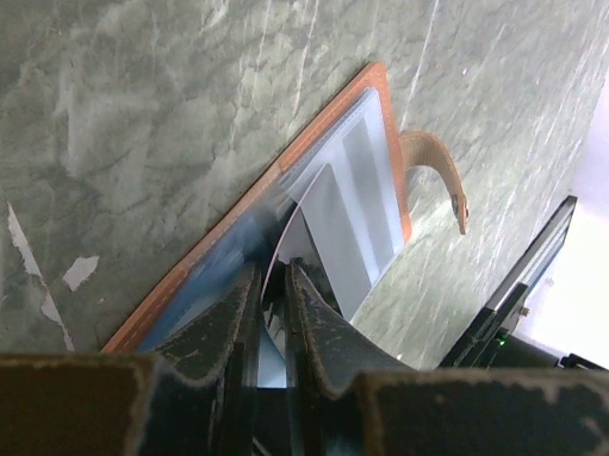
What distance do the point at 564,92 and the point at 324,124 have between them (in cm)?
33.8

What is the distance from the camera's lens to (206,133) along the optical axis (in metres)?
0.121

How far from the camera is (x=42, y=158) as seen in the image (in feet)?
0.298

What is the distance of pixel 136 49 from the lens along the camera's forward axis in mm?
98

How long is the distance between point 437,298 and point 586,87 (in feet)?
0.984

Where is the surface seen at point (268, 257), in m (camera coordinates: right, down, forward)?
(-0.012, 0.010, 0.155)

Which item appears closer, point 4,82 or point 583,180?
point 4,82

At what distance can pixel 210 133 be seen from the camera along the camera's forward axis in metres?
0.122

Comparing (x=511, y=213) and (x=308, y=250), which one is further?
(x=511, y=213)

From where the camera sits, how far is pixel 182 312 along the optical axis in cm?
13.5

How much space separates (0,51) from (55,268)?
47 mm

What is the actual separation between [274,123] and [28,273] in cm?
7.8

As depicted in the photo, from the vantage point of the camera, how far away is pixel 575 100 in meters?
0.450

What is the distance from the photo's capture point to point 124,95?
0.327 ft

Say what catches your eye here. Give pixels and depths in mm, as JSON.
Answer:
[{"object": "thin grey-silver card", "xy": [304, 202], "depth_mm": 161}]

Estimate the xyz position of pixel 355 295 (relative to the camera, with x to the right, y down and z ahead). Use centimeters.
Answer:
(2.3, 3.0, 21.3)

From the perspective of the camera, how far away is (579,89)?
0.447 meters

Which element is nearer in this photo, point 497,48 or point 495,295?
point 497,48
